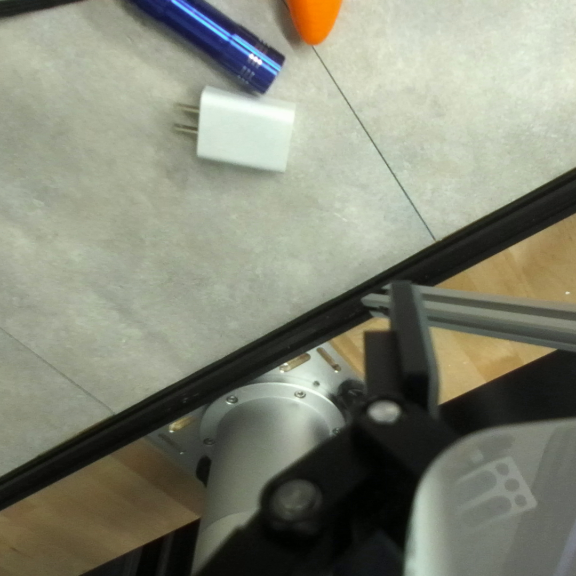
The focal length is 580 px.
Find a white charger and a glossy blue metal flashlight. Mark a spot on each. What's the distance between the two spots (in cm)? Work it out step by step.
White charger: at (245, 122), depth: about 32.2 cm
Glossy blue metal flashlight: at (234, 55), depth: about 30.7 cm
Difference in the image plane: about 3.2 cm
Depth difference = 32.2 - 30.7 = 1.5 cm
Distance = sqrt(difference in the image plane^2 + depth difference^2) = sqrt(3.2^2 + 1.5^2) = 3.5 cm
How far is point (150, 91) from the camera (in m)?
0.33
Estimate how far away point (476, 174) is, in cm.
37.8
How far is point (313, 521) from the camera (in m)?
0.09
